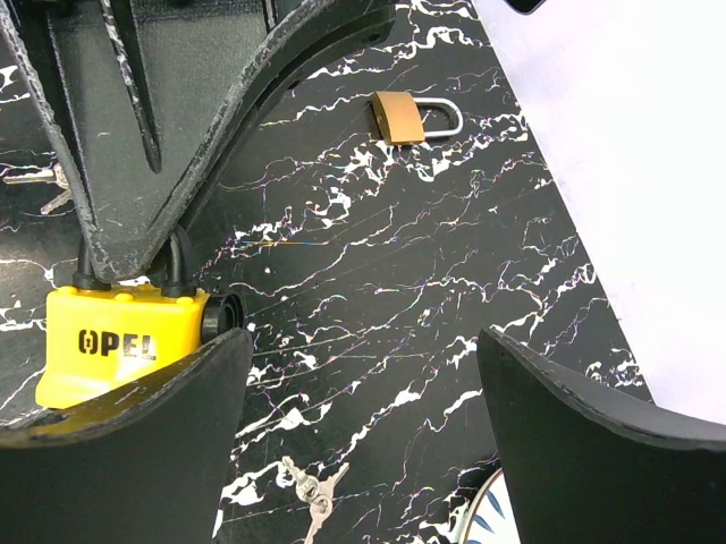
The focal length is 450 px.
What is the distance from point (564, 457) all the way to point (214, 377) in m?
0.084

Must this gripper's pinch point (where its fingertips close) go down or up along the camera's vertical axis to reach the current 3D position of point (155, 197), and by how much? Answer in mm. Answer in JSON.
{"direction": "up", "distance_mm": 41}

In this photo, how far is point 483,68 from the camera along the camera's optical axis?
1.853 ft

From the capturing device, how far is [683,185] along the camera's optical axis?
1.554 ft

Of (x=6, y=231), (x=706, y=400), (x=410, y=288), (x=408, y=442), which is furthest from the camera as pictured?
(x=706, y=400)

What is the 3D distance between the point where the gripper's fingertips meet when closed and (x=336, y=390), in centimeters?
24.1

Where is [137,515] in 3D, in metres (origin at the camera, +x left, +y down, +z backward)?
(0.041, 0.042, -0.078)

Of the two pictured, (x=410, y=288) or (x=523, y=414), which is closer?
(x=523, y=414)

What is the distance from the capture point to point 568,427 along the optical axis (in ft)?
0.272

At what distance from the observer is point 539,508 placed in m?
0.097

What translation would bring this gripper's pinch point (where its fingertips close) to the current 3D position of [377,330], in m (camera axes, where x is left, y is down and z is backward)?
(-0.011, 0.030, -0.259)

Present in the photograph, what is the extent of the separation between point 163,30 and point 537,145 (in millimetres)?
556

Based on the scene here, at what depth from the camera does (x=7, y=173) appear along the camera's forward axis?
295mm

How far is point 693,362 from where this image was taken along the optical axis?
53.6 cm

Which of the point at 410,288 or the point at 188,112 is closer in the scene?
the point at 188,112

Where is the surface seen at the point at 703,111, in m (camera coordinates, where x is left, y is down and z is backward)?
(-0.333, -0.164, -0.435)

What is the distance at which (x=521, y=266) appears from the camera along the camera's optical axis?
52.1 cm

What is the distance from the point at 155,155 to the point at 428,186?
381 mm

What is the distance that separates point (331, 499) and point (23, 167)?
0.331 meters

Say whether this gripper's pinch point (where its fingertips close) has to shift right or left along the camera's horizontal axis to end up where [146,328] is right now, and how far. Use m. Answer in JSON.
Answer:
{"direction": "left", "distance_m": 0.062}

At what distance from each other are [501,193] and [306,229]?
26.1cm

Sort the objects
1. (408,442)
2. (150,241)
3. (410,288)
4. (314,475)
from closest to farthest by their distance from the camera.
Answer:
(150,241)
(314,475)
(408,442)
(410,288)

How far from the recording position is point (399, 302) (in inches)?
16.81

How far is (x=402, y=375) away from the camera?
411 millimetres

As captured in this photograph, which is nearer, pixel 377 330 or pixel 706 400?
pixel 377 330

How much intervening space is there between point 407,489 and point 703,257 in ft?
1.331

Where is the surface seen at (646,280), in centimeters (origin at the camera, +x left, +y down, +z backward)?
(-34.4, 0.5, -54.3)
